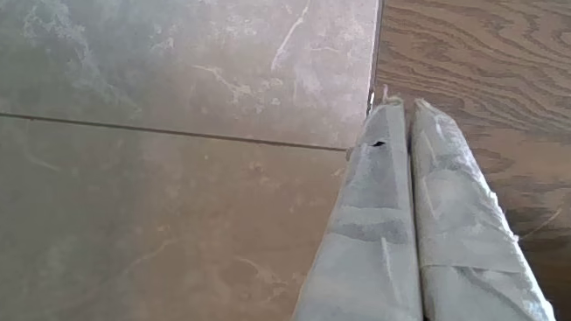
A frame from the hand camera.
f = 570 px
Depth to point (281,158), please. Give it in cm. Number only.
59.1
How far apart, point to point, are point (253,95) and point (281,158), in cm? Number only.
7.2
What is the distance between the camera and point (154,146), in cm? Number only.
60.7
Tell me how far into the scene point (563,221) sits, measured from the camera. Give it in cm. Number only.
55.6
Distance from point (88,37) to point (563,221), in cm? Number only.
53.3
